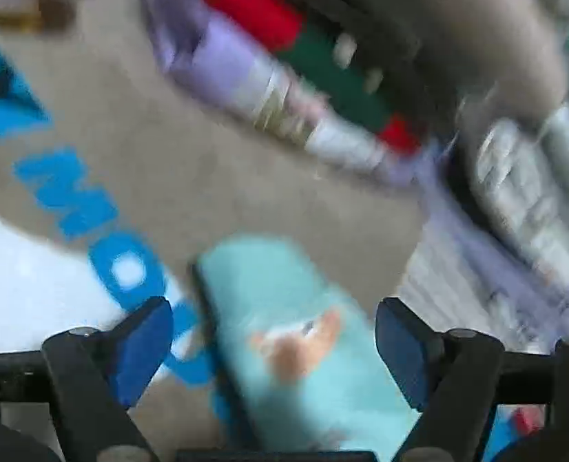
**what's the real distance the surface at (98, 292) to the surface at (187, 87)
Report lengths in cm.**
Around 14.5 centimeters

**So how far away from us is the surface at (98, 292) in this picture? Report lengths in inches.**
Around 6.0 inches

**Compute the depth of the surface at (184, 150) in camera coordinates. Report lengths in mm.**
Around 234 millimeters

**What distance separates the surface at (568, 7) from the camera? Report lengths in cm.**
Around 28.3 centimeters

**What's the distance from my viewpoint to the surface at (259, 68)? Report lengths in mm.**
Around 269 millimeters

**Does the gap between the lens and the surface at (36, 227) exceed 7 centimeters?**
Yes

